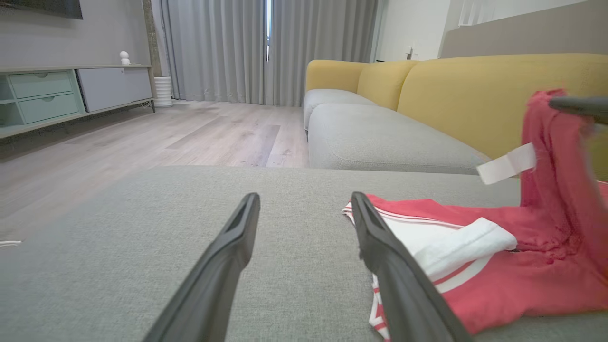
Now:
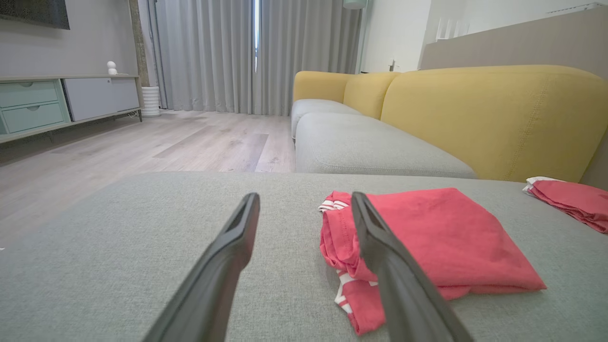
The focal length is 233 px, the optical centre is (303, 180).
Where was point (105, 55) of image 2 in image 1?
[117, 45]
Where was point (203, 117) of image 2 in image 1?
[215, 107]
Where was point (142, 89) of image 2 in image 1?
[155, 79]
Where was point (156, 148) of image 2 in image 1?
[169, 139]
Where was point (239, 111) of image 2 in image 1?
[251, 101]
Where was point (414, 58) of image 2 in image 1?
[434, 45]
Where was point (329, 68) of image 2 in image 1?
[343, 57]
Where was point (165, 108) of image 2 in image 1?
[177, 98]
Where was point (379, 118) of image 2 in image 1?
[395, 109]
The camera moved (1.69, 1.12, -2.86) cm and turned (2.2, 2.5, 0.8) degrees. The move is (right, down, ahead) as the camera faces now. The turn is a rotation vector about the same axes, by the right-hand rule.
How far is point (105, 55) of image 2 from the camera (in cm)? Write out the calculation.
Same point in image 1: (117, 45)
Lens distortion: too large to triangulate
Estimated depth ≈ 231.2 cm
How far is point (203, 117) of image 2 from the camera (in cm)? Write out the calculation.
Same point in image 1: (215, 107)
Lens distortion: small
With the camera's turn undone = (215, 107) rotated by (-2.2, -2.5, -0.8) degrees = (203, 117)
Disparity in x = 203 - 203 = 0 px, too small to triangulate
Estimated depth ≈ 303.2 cm
